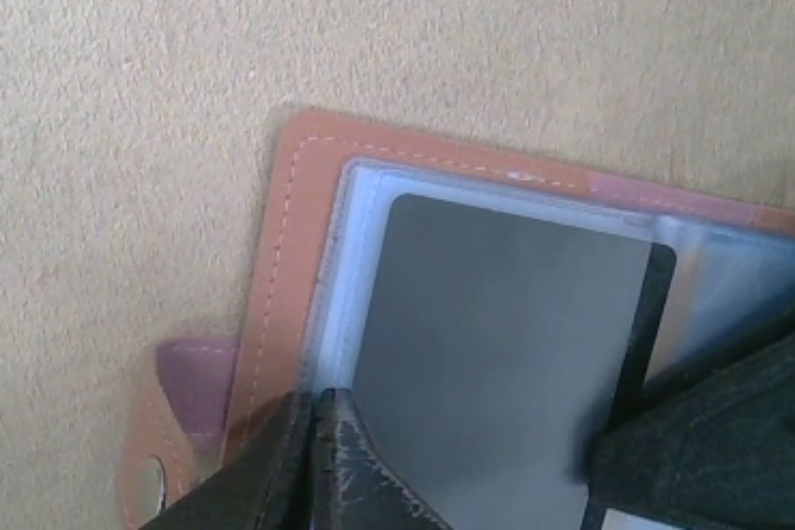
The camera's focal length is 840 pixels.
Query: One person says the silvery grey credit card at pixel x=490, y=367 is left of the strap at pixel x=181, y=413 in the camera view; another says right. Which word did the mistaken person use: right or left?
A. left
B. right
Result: A. left
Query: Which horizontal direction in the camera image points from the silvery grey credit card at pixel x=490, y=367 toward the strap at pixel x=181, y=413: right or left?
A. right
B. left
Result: B. left
